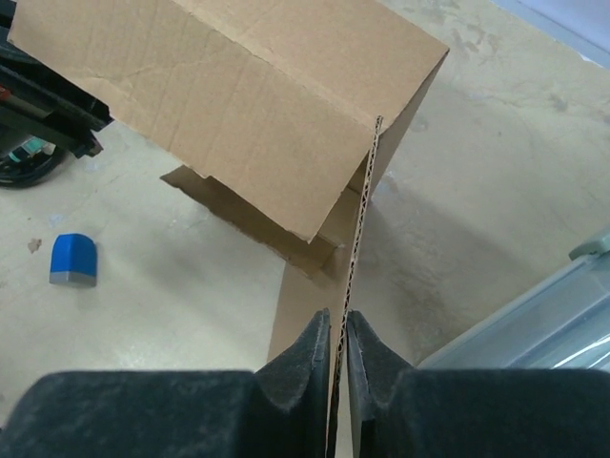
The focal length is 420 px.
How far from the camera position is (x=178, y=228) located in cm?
46.2

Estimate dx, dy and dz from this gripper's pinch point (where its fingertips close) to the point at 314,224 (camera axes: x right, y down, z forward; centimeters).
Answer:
(-0.8, -3.0, 3.8)

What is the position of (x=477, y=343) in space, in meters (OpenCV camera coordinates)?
(0.115, 0.076, 0.264)

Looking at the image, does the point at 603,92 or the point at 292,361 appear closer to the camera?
the point at 292,361

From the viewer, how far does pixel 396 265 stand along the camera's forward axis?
0.418m

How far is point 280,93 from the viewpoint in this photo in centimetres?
17.6

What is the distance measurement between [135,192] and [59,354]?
185 mm

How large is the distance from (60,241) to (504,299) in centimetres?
44.5

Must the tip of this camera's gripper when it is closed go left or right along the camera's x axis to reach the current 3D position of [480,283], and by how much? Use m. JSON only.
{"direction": "right", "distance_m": 0.165}

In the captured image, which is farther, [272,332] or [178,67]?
[272,332]

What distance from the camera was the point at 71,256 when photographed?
1.395ft

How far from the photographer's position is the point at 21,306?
0.465 m

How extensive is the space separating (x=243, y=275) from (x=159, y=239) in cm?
10.2

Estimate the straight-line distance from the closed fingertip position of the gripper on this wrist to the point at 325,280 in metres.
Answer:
0.271

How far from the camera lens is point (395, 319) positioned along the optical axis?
406 millimetres

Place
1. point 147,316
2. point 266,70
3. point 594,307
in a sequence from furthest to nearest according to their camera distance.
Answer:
point 147,316, point 594,307, point 266,70

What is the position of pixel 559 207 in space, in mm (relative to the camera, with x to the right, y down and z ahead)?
(267, -23, 408)

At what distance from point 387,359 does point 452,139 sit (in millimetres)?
399

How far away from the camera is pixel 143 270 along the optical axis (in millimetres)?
455

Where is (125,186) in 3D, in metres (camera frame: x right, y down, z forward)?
(-0.199, -0.047, 0.483)

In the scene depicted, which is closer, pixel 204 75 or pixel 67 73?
pixel 204 75

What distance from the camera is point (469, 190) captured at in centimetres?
42.7

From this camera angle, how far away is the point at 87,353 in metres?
0.442

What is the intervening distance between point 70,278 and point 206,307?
13.3cm

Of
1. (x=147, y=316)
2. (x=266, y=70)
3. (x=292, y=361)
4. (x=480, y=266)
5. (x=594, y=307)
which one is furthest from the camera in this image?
(x=147, y=316)

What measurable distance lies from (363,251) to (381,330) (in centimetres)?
8.2

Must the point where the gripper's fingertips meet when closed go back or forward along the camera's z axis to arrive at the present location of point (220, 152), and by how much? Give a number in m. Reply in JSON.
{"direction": "forward", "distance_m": 0.045}
